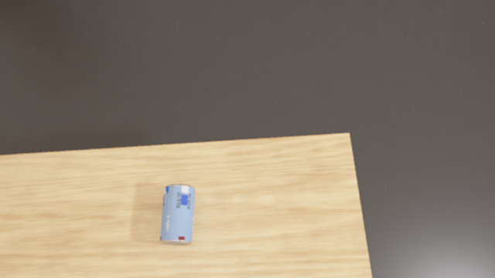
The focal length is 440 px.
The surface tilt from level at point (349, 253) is 0°.
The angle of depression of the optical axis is 71°.
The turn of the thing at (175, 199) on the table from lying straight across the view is 89°.
